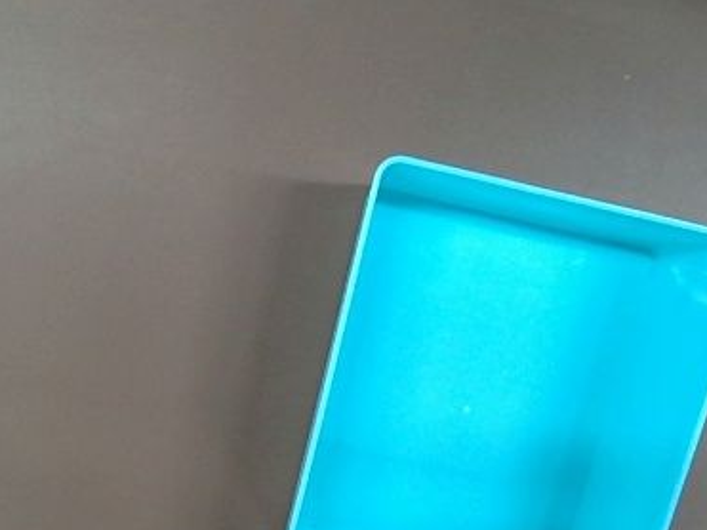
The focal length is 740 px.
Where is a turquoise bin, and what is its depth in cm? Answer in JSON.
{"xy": [532, 342], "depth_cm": 55.7}
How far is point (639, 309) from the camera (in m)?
0.548
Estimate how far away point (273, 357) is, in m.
0.565
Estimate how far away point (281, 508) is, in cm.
58.5
